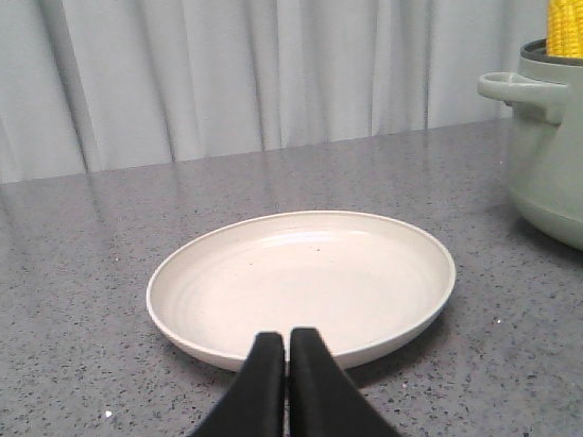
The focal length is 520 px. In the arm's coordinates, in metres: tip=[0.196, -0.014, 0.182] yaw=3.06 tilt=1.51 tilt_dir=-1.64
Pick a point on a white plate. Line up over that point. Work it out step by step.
White plate: at (301, 278)
Going straight down, the gripper lands: below the picture
Error right in the picture ≈ 0.006 m
Error up in the picture ≈ 0.221 m
Picture right, in the arm's axes = (cos(yaw), sin(yaw)) = (cos(3.06), sin(3.06)) = (-0.997, 0.082)
Picture up, in the arm's axes = (-sin(yaw), cos(yaw)) = (-0.082, -0.997)
Move = error right × picture right + error up × picture up = 0.006 × (-0.997, 0.082) + 0.221 × (-0.082, -0.997) = (-0.024, -0.220) m
New position = tip + move = (0.196, -0.014) + (-0.024, -0.220) = (0.172, -0.234) m
Length of the move = √((-0.024)² + (-0.220)²) = 0.221 m
Lined up already (within 0.02 m)? 0.221 ≥ 0.02, so no
